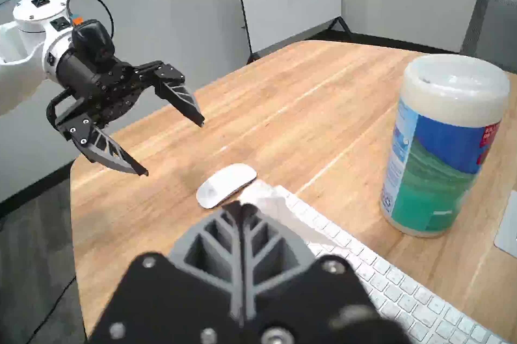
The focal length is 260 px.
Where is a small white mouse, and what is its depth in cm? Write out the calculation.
Location: (225, 182)
Edges: (197, 201), (249, 166)
Span in pixels = sqrt((249 - 197)^2 + (201 - 166)^2) = 63 px
Real span ≈ 11.2 cm
Distance = focal length * real span / span in pixels = 260 * 11.2 / 63 = 46.2 cm
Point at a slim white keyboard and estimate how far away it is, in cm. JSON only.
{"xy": [429, 319], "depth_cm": 23.3}
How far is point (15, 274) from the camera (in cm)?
122.6
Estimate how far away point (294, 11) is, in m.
2.170
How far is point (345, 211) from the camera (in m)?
0.378
